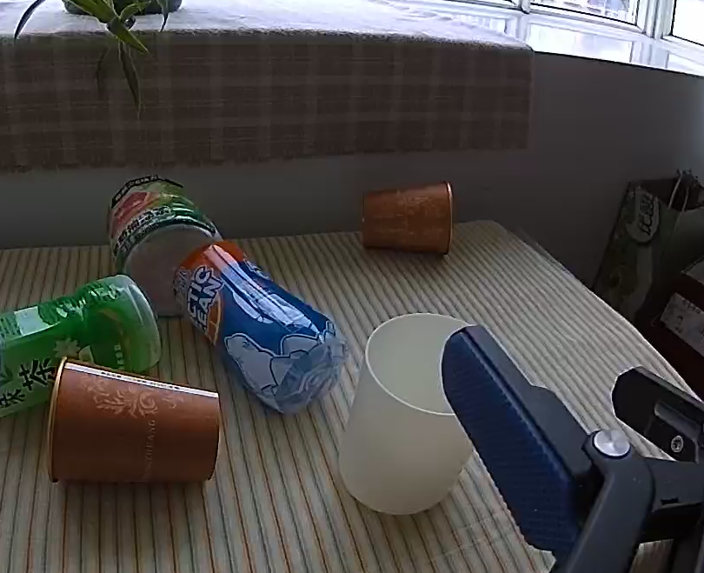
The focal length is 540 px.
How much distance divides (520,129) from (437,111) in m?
0.13

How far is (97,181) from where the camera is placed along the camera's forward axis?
1.551 ft

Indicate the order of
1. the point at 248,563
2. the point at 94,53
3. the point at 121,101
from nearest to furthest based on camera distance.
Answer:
the point at 248,563 < the point at 94,53 < the point at 121,101

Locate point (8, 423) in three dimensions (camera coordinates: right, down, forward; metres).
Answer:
(-0.204, 0.096, 0.278)

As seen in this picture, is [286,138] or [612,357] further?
[286,138]

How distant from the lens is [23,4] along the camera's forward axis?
51.5 centimetres

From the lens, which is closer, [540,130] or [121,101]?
[121,101]

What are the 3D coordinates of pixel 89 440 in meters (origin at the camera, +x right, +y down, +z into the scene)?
(-0.121, 0.080, 0.232)

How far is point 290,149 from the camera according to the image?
0.54 metres

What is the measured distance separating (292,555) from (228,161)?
1.259ft

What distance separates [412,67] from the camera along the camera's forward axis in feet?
1.77

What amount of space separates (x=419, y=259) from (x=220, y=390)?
257 millimetres

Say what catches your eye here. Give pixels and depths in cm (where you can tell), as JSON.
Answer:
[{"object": "green bottle", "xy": [76, 348]}, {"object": "blue bottle", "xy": [259, 325], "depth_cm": 32.2}]

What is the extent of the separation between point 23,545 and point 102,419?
88mm

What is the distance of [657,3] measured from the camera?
5.425 feet

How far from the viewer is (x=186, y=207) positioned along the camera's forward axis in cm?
38.5

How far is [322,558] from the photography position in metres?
0.26

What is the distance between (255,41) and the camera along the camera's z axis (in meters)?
0.46
